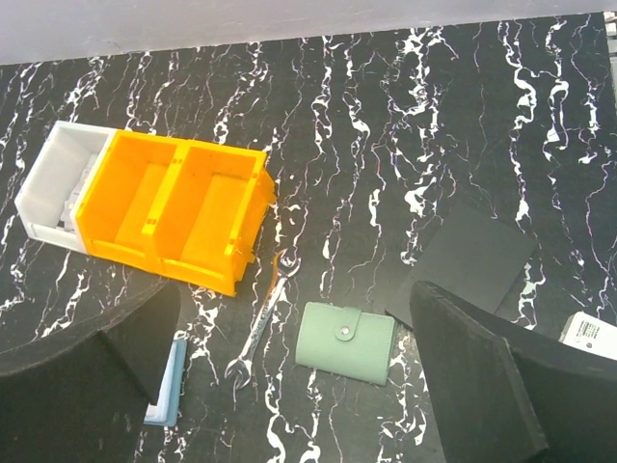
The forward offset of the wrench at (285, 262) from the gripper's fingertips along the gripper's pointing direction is 24.5cm.
